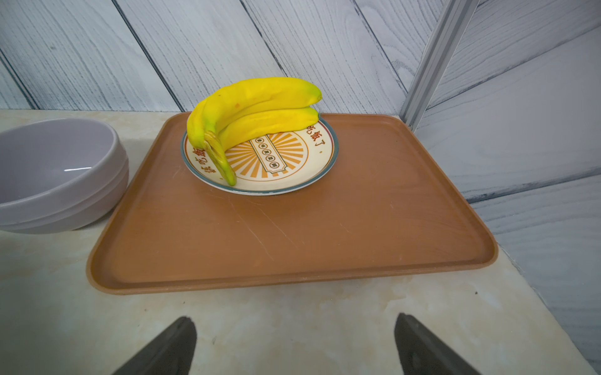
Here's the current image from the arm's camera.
Input: Would a 6in advance of the TCP along its approach vector fall short of the cream sunburst plate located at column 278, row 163?
A) No B) Yes
Output: B
Input: Gripper pointing at the cream sunburst plate with under 0.6in of offset from its axis?
A) Yes B) No
Output: B
